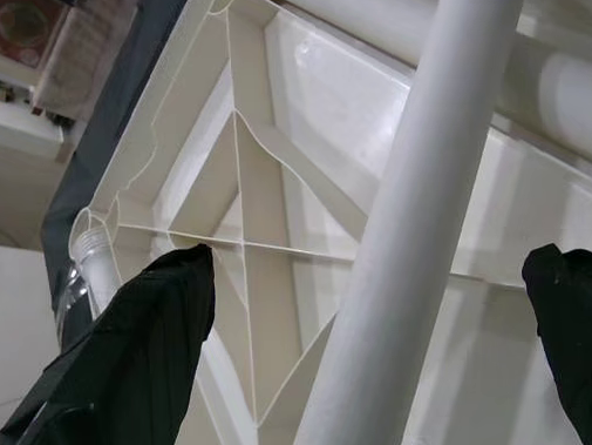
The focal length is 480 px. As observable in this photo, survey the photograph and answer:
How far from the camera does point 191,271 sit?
0.309 ft

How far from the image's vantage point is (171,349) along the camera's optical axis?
0.083 m

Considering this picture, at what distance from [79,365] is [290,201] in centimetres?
19.4

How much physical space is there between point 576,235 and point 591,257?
0.155ft

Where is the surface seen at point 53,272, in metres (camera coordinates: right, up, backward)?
(-0.306, -0.063, -0.621)

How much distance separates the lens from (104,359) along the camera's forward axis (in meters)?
0.067

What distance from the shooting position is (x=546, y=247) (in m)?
0.097

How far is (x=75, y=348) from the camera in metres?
0.070

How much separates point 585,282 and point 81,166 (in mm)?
649

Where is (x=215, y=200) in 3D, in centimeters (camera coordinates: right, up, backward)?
(-5.0, 1.4, -30.0)

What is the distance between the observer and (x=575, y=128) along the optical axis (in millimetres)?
122

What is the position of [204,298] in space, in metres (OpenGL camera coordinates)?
(-0.019, -0.016, -0.100)

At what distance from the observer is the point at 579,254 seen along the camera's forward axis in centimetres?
8.8

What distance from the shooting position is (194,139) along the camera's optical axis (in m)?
0.372

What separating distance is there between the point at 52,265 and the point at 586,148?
0.650 meters

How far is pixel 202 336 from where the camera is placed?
0.100 meters

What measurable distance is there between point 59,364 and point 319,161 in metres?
0.182
